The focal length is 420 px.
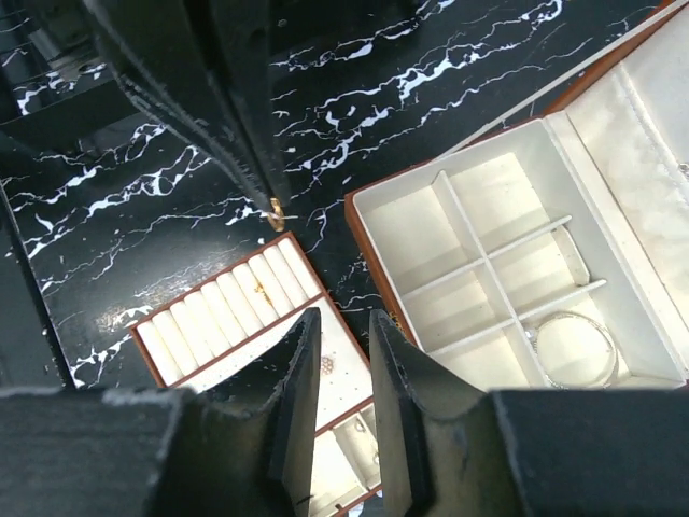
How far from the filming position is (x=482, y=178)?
381 mm

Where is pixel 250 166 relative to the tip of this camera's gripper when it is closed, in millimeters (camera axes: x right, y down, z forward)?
(-39, -59, 25)

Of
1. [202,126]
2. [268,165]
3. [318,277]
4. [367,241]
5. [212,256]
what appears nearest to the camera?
[202,126]

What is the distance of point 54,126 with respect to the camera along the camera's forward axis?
1.183ft

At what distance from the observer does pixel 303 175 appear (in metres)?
0.389

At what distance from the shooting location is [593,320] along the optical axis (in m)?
0.359

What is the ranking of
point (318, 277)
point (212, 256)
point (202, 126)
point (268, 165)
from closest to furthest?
point (202, 126) < point (268, 165) < point (318, 277) < point (212, 256)

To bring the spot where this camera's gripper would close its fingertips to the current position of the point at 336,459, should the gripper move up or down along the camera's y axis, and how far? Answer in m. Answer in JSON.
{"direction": "down", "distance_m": 0.139}

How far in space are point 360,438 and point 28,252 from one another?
1.112ft

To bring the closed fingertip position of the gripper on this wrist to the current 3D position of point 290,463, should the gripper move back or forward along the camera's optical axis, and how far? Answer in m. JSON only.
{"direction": "back", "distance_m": 0.065}

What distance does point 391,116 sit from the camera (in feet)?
1.307

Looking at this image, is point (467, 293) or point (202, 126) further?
point (467, 293)

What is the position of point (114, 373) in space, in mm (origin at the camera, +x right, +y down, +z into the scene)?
(-202, 95, 360)

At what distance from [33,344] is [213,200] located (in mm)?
199

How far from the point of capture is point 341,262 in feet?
1.230

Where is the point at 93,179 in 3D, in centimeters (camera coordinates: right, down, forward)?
(-23.9, -7.8, 39.1)

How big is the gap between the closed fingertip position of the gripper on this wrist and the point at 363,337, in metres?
0.219

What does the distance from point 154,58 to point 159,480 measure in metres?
0.121

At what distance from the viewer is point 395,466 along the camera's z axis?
0.279 ft

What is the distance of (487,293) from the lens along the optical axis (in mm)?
357

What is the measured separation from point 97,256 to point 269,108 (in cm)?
29.6

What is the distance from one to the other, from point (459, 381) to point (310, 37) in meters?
0.388

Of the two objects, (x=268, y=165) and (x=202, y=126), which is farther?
(x=268, y=165)

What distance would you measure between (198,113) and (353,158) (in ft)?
0.844

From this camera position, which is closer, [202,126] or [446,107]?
[202,126]

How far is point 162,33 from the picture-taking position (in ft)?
0.378

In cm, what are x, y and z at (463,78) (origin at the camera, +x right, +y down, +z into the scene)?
(11.1, -17.8, 40.5)
